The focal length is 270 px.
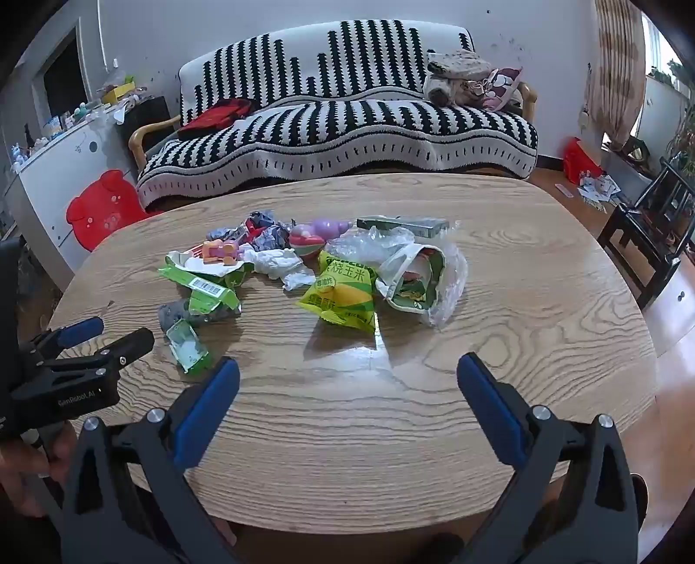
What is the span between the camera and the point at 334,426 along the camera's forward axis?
0.672 feet

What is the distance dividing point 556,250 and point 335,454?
1.322 feet

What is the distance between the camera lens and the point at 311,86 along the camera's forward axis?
1.008m

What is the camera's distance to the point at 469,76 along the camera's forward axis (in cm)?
72.1

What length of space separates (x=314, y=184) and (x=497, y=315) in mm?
397

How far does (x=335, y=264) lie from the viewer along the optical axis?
0.855 ft

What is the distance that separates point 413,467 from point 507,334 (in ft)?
0.541

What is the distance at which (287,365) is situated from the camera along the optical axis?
248 mm

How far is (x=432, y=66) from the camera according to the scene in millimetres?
719

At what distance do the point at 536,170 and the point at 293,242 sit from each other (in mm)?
2014

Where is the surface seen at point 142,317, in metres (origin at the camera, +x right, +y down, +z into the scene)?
(-0.303, 0.048, 0.303)

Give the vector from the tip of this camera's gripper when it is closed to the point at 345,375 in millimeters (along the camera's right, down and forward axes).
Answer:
(-4, 47, 108)

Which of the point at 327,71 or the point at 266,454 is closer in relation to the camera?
the point at 266,454

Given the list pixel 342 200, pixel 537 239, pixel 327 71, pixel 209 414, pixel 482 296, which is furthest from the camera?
pixel 327 71

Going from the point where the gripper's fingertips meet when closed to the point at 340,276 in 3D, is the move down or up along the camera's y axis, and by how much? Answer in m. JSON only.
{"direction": "up", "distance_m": 0.045}

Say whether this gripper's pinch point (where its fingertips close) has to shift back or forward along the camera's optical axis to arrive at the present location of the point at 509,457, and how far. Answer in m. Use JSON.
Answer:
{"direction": "back", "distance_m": 0.070}

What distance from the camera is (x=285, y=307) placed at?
0.296 meters

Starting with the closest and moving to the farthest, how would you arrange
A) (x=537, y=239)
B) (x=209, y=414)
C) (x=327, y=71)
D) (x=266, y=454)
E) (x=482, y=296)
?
(x=209, y=414)
(x=266, y=454)
(x=482, y=296)
(x=537, y=239)
(x=327, y=71)

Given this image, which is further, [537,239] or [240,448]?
[537,239]

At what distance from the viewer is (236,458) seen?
0.186 metres

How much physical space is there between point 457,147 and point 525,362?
798 millimetres

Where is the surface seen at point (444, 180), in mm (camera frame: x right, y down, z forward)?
(186, -203, 466)

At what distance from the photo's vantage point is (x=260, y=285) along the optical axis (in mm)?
322

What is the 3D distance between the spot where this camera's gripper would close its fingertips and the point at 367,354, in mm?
125

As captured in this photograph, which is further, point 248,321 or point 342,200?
point 342,200

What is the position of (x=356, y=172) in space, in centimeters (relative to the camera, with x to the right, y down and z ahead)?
(2.8, -38.1, 84.6)

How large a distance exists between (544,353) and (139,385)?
0.466 meters
